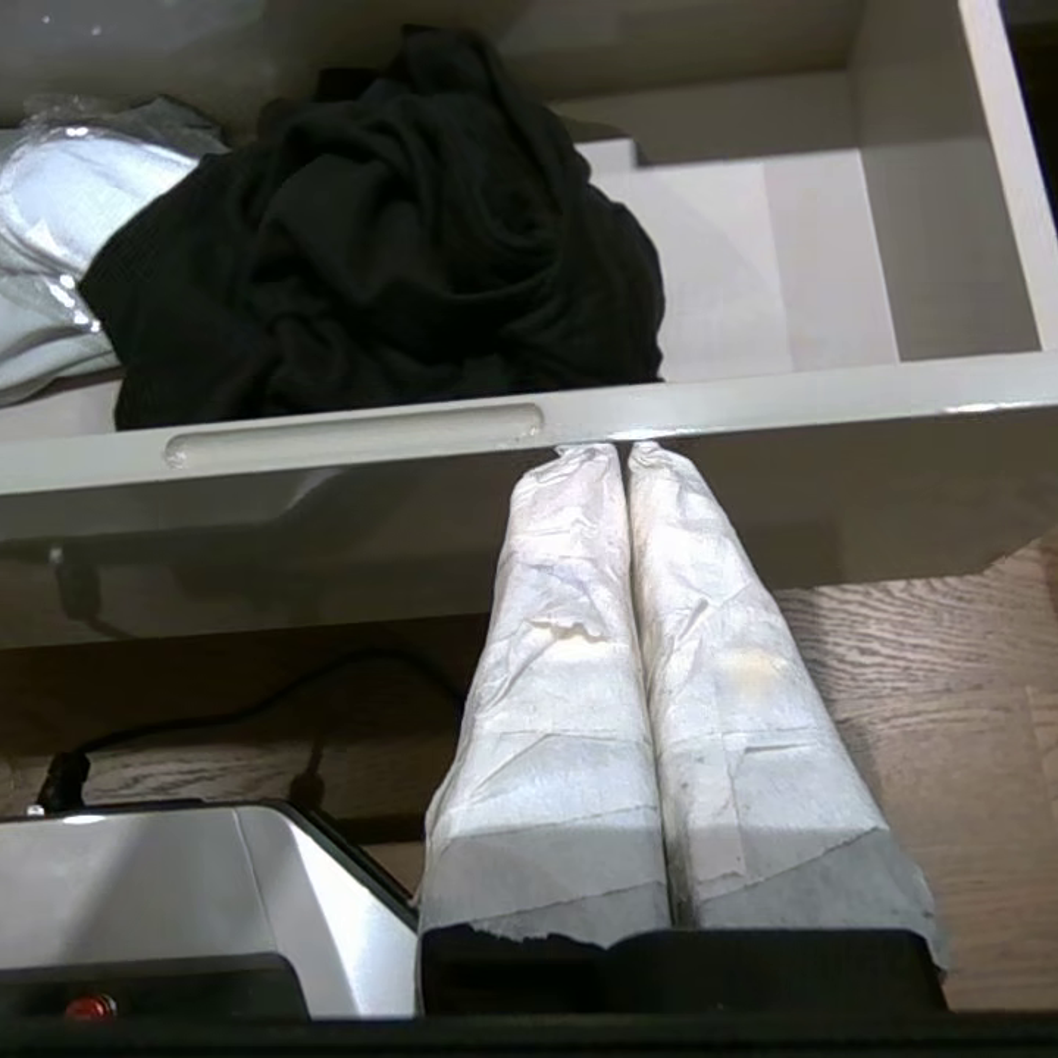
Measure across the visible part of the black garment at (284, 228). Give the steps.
Physical size ≈ 23.9 cm
Edges: (107, 245), (606, 199)
Size in pixels = √((606 - 107)² + (245 - 199)²) = 501 px
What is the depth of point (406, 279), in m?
0.390
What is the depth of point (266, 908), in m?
0.586
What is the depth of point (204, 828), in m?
0.602
